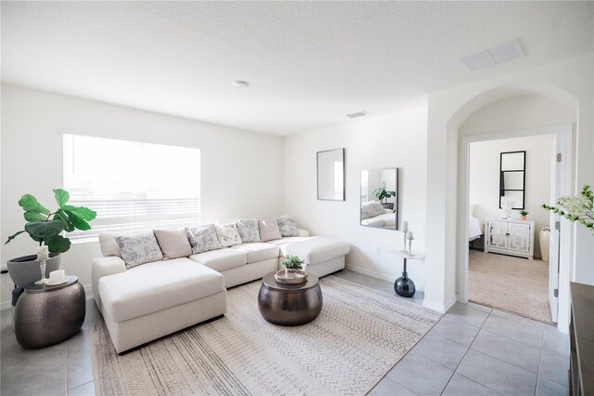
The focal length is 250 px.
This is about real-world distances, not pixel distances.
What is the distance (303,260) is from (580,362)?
2977 millimetres

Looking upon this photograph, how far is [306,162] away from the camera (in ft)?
17.0

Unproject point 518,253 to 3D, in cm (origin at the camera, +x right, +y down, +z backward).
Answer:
(441, 110, -504)

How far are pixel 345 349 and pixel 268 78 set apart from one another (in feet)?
8.95

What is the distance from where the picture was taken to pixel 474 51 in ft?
6.88

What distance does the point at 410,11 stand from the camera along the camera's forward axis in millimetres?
1632

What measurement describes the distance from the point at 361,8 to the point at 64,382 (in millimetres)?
3313

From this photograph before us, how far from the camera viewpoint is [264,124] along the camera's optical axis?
4535 mm

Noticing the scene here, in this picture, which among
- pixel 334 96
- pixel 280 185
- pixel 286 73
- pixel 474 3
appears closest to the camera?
pixel 474 3

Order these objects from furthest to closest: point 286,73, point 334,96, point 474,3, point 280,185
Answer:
point 280,185 → point 334,96 → point 286,73 → point 474,3

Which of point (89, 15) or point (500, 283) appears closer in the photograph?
point (89, 15)

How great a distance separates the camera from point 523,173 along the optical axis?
16.9ft

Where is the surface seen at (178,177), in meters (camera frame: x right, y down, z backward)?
(-1.98, -0.35, -4.23)

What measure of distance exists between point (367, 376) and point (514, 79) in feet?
9.77

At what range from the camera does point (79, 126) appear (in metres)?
3.31

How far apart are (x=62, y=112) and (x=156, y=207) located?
65.1 inches

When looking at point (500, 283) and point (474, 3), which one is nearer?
point (474, 3)

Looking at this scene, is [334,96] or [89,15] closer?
[89,15]

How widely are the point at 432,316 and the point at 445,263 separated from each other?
61cm

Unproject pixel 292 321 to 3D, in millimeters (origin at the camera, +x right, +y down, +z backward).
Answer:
(-42, 1242, -2557)

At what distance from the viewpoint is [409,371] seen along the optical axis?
1981 mm

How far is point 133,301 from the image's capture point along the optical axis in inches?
85.6

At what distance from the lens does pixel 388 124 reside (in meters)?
3.88
